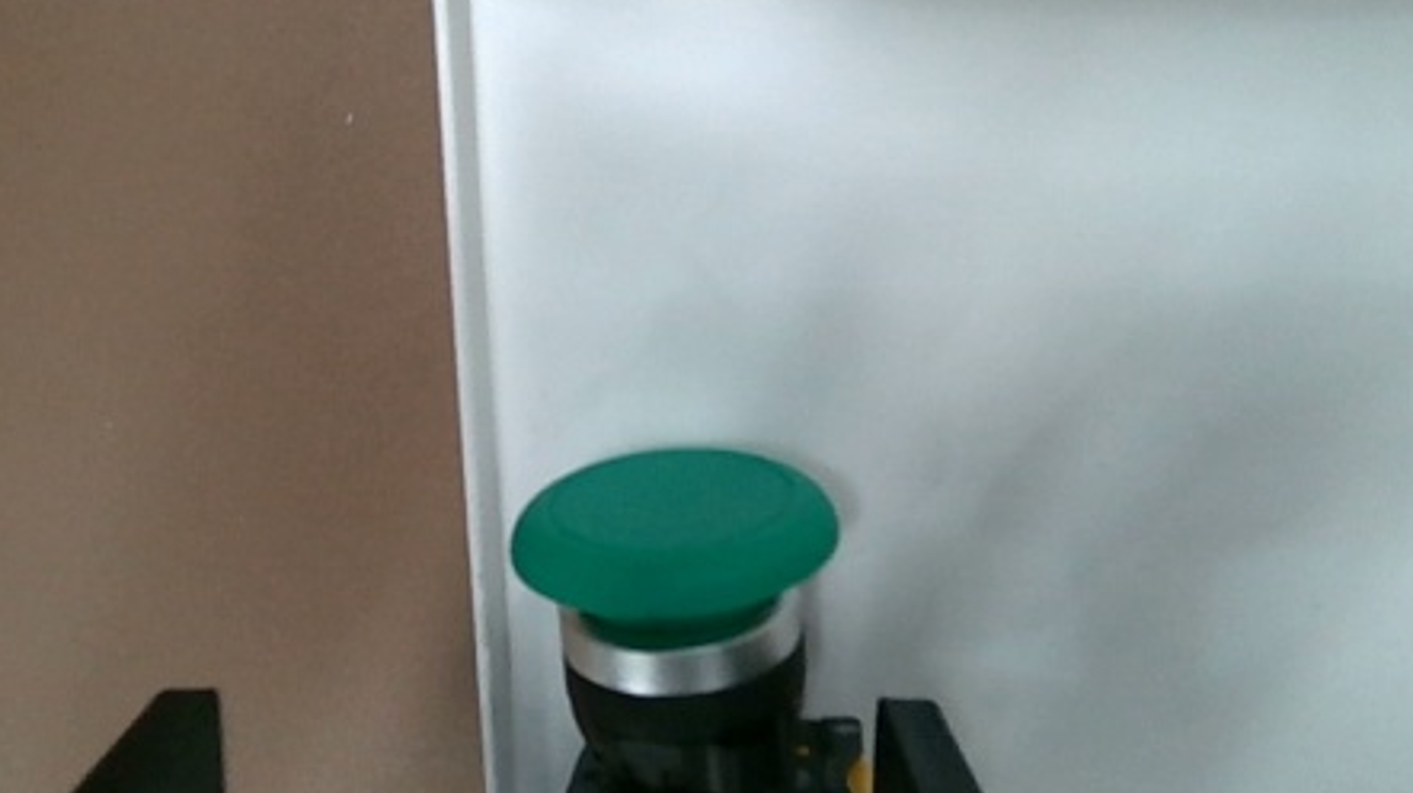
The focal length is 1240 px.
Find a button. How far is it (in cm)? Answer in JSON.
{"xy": [669, 532], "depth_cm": 14.3}
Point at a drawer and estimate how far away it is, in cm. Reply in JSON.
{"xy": [1043, 158], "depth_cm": 15.2}
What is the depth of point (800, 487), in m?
0.153
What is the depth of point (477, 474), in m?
0.171
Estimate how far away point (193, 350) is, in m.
0.259
